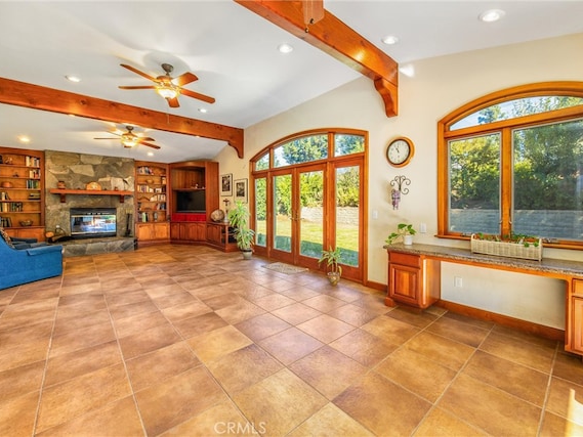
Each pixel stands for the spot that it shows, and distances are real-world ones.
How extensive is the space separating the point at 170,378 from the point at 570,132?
4270 millimetres

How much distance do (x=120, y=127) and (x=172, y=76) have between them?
10.3ft

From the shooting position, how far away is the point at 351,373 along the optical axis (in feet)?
6.82

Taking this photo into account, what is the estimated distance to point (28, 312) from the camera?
3.41 m

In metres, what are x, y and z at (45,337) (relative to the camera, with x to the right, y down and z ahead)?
(-2.48, 1.20, 2.80)

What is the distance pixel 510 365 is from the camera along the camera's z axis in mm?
2116

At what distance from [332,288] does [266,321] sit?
147 cm

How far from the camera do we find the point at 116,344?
263cm

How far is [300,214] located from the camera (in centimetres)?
552

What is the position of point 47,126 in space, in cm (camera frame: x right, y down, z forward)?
(-536, -204, 609)

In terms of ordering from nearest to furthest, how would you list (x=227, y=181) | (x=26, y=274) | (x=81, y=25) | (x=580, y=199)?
(x=580, y=199)
(x=81, y=25)
(x=26, y=274)
(x=227, y=181)

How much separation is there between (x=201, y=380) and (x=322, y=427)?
99cm

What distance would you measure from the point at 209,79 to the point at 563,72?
14.4 feet

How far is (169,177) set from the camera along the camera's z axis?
9.16 m

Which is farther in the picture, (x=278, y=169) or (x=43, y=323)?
(x=278, y=169)

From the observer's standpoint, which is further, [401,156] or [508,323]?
[401,156]

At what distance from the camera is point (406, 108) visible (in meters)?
3.62

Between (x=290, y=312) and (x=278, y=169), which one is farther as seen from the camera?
(x=278, y=169)

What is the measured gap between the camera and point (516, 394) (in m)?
1.79

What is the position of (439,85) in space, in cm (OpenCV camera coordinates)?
(191, -172, 330)

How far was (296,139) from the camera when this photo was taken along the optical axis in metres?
5.56

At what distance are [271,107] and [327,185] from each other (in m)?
2.19

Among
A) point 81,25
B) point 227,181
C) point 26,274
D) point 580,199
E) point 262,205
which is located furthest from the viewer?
point 227,181
